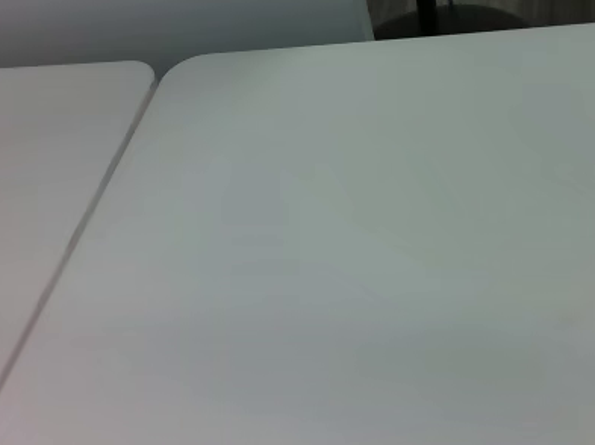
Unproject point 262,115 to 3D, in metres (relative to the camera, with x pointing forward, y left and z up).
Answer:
(0.602, 0.023, 0.070)

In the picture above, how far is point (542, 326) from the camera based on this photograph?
432 millimetres

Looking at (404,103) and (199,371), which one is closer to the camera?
(199,371)

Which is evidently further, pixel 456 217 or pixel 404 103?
pixel 404 103

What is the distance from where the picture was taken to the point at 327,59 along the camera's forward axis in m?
0.627

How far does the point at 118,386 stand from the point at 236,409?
69 millimetres

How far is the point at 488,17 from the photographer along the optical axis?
1.488 m

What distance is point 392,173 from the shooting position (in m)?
0.532

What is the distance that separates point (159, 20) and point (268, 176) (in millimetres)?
212

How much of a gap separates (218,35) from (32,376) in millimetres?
316

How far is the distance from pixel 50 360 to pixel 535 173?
11.03 inches

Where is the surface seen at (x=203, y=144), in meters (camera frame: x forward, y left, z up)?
(0.597, 0.061, 0.051)

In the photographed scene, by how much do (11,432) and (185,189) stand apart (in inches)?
6.88

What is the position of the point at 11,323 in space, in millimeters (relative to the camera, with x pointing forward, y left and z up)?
(529, 161, -57)

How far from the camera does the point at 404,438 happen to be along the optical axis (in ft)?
1.349

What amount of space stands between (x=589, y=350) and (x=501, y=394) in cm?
4.5

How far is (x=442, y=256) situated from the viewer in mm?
478

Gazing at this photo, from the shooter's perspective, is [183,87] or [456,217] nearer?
[456,217]

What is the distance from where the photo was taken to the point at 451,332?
44.4cm

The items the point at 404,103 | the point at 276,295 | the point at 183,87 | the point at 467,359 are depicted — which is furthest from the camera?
the point at 183,87

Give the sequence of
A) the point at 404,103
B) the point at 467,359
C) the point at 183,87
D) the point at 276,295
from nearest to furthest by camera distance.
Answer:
1. the point at 467,359
2. the point at 276,295
3. the point at 404,103
4. the point at 183,87

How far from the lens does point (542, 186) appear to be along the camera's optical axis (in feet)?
1.618

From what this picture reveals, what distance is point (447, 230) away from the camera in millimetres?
490
